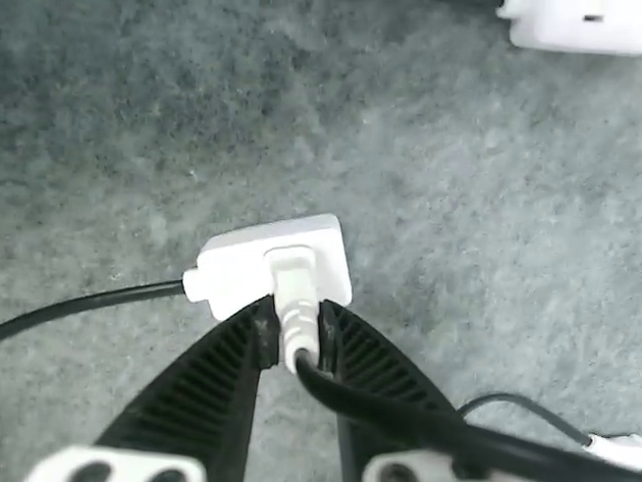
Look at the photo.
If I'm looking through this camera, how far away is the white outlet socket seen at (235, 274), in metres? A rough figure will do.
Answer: 0.14 metres
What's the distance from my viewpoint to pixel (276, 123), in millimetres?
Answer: 156 millimetres
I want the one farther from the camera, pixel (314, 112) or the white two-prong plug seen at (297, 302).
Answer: pixel (314, 112)
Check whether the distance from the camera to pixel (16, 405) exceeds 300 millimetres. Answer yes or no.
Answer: no
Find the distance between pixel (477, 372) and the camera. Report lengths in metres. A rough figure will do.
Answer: 0.21 metres
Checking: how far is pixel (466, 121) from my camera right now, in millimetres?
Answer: 168 millimetres
